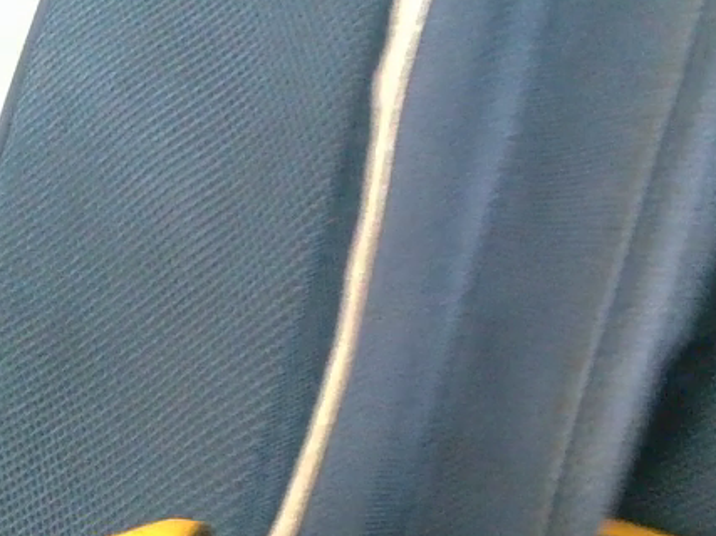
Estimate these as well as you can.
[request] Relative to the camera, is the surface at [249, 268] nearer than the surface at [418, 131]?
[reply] no
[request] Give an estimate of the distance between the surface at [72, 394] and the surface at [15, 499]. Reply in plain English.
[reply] Around 0.9 inches, point to point.
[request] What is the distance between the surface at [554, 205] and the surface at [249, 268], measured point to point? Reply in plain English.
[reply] Around 2.4 inches.
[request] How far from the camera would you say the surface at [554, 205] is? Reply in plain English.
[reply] Estimated at 3.3 inches.
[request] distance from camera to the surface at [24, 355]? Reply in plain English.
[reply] 5.1 inches.
